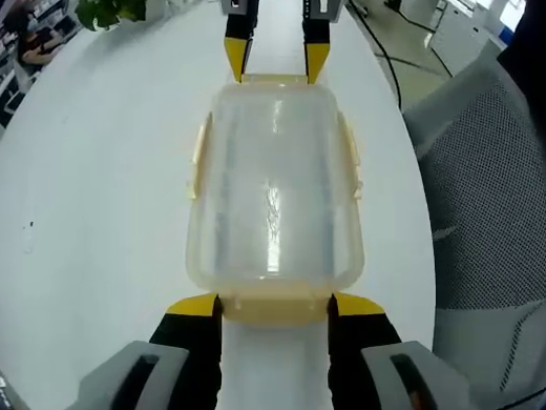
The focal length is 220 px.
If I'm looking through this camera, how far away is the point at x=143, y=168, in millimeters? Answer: Around 232 millimeters.
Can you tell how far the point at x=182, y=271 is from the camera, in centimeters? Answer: Around 19.5 centimeters.
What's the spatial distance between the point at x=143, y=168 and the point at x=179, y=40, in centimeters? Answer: Around 30.8 centimeters.
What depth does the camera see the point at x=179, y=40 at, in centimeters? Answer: Around 33.2 centimeters.
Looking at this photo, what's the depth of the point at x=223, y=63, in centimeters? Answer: Around 29.5 centimeters.
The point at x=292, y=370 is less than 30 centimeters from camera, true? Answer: Yes.
